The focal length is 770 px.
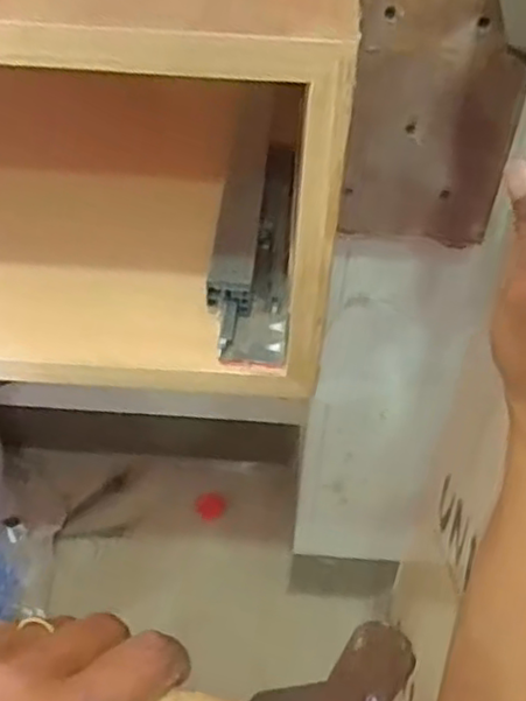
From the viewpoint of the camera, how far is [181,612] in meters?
1.07

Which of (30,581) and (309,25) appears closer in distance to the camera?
(309,25)

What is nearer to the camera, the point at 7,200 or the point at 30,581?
the point at 7,200

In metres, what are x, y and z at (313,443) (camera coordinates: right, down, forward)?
(0.056, 0.106, 0.849)

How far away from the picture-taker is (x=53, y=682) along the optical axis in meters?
0.26

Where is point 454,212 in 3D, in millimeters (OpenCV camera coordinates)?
(148, -104, 605)

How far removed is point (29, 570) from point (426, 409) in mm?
632

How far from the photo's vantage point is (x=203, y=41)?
1.152ft

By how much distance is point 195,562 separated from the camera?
3.630 ft

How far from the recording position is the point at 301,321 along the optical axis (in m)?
0.45

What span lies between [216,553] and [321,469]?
12.84 inches

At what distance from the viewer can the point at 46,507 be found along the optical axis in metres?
1.21

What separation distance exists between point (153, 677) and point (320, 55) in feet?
0.88

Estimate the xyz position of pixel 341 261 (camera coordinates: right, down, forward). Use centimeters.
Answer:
(6.7, -7.4, 67.0)

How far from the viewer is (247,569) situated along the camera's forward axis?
1098 millimetres

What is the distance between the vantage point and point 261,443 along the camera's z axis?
1.29 meters

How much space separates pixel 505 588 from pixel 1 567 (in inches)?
34.77

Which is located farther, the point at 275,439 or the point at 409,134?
the point at 275,439

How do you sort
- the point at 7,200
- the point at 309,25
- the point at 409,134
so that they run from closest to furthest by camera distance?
1. the point at 309,25
2. the point at 409,134
3. the point at 7,200

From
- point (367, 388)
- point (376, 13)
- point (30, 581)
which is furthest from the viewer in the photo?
point (30, 581)

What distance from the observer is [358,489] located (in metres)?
0.87

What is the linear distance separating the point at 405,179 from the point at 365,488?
394 mm

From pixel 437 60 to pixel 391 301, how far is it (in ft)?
0.71
